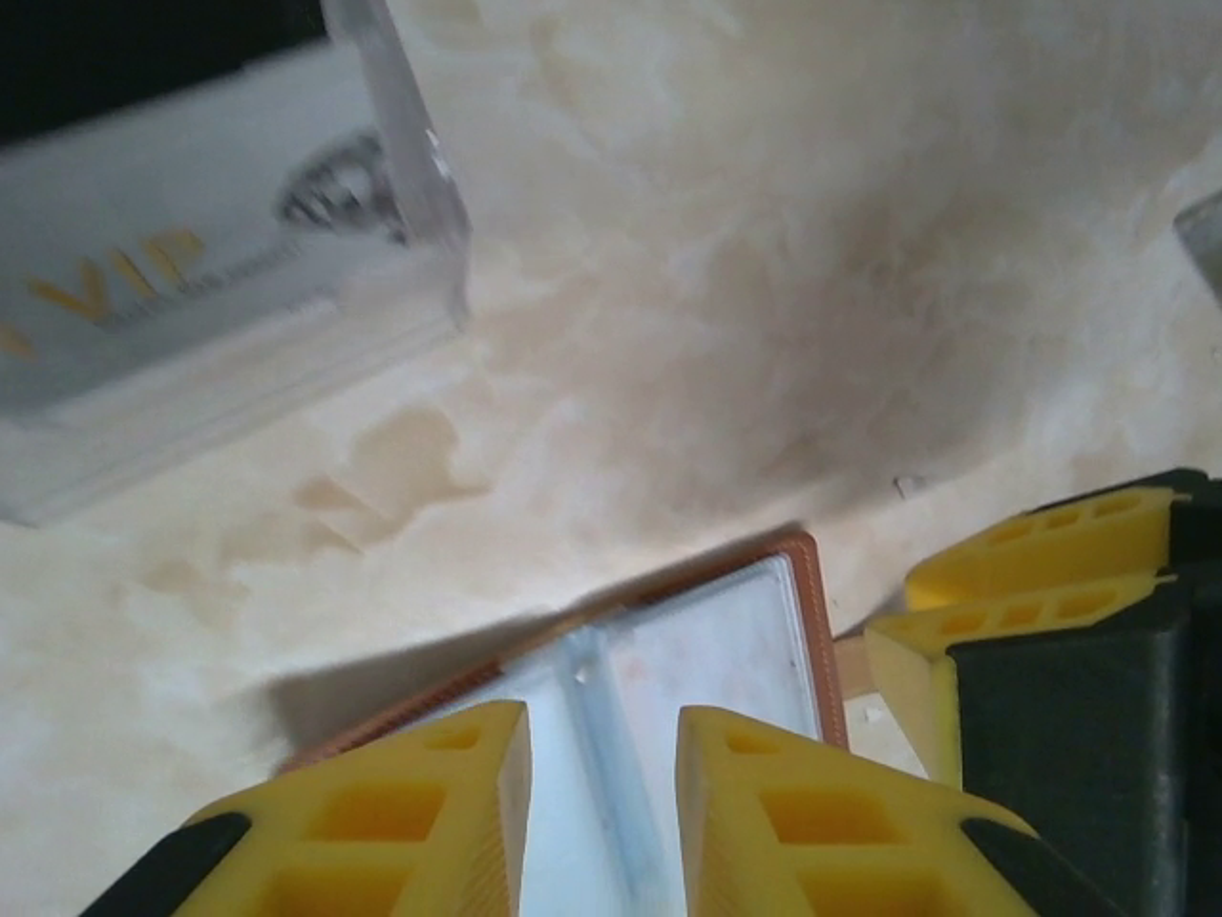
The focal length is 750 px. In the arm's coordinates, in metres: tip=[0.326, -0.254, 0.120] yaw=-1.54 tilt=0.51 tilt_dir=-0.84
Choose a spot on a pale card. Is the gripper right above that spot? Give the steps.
Pale card: at (174, 287)
Spot straight below the gripper: (439, 551)
Gap right in the image ≈ -0.053 m
Gap up in the image ≈ 0.060 m
Image right, in the arm's axes = (cos(yaw), sin(yaw)) = (cos(-1.54), sin(-1.54)) = (0.031, -1.000)
Image up, in the arm's axes = (-sin(yaw), cos(yaw)) = (1.000, 0.031)
Move = gap right × image right + gap up × image up = -0.053 × (0.031, -1.000) + 0.060 × (1.000, 0.031) = (0.058, 0.055) m
Goal = tip + move = (0.326, -0.254) + (0.058, 0.055) = (0.384, -0.199) m
Length of the move = √(0.058² + 0.055²) = 0.080 m
Lined up (within 0.02 m)? 0.080 ≥ 0.02, so no
